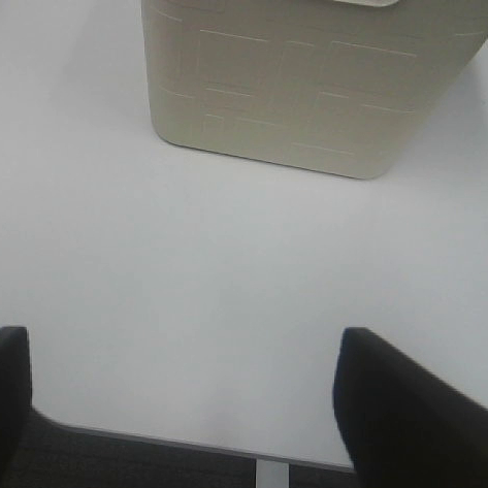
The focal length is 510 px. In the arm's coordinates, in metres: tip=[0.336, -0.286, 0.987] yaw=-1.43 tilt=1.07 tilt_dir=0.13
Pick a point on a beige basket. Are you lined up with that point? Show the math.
Beige basket: at (308, 94)
Where the gripper would land if lowered straight down: below the image
Error right in the image ≈ 0.103 m
Error up in the image ≈ 0.279 m
Image right, in the arm's axes = (cos(yaw), sin(yaw)) = (cos(-1.43), sin(-1.43)) = (0.140, -0.990)
Image up, in the arm's axes = (-sin(yaw), cos(yaw)) = (0.990, 0.140)
Move = error right × image right + error up × image up = 0.103 × (0.140, -0.990) + 0.279 × (0.990, 0.140) = (0.291, -0.063) m
Goal = tip + move = (0.336, -0.286) + (0.291, -0.063) = (0.627, -0.349) m
Distance to move = √(0.291² + (-0.063)²) = 0.298 m
Lined up (within 0.02 m)? 0.298 ≥ 0.02, so no
